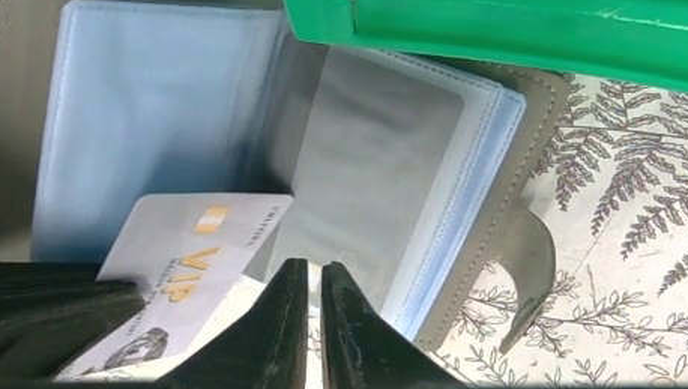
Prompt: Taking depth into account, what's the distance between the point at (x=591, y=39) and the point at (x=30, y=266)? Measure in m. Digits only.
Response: 0.149

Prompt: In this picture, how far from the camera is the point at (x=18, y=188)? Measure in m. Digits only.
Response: 0.184

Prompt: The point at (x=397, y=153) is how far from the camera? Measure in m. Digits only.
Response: 0.194

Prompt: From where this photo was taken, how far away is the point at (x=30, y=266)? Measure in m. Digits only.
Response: 0.169

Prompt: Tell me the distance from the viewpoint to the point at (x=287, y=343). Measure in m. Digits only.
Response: 0.099

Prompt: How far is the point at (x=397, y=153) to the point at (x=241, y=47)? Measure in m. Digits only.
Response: 0.055

